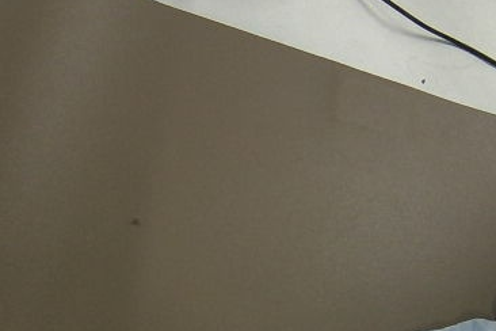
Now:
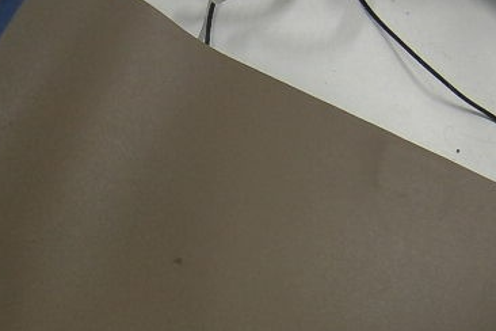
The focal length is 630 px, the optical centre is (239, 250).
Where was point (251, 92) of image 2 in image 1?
[193, 39]
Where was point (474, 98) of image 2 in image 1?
[437, 26]
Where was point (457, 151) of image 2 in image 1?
[422, 81]
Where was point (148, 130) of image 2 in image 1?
[88, 91]
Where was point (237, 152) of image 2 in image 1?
[186, 103]
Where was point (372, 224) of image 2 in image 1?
[334, 162]
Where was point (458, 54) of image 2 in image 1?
out of view
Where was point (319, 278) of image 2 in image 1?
[285, 223]
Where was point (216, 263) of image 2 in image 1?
[175, 220]
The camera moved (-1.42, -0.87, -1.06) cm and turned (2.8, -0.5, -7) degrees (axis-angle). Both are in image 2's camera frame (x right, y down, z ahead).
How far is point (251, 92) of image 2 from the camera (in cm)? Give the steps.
Same point in image 1: (193, 39)
Lens distortion: small
Corrected for the turn = (193, 39) rotated by (-2.8, 0.5, 7) degrees = (223, 69)
Parallax in x = 223 − 251 = -28 px
Pixels from centre = 223 − 239 = -16 px
Depth = (focal length × move right − pixels from centre × move ahead) ÷ parallax = (630 × (-1.42) − (-16) × (-1.06)) ÷ (-28) = (-894.6 − 16.96) ÷ (-28) = -911.56 ÷ (-28) = 32.6 cm
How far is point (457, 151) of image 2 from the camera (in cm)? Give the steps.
Same point in image 1: (422, 81)
Lens distortion: small
Corrected for the turn = (422, 81) rotated by (-2.8, 0.5, 7) degrees = (443, 137)
Parallax in x = 443 − 457 = -14 px
Pixels from centre = 443 − 239 = 204 px
Depth = (focal length × move right − pixels from centre × move ahead) ÷ parallax = (630 × (-1.42) − 204 × (-1.06)) ÷ (-14) = (-894.6 − (-216.24)) ÷ (-14) = -678.36 ÷ (-14) = 48.5 cm
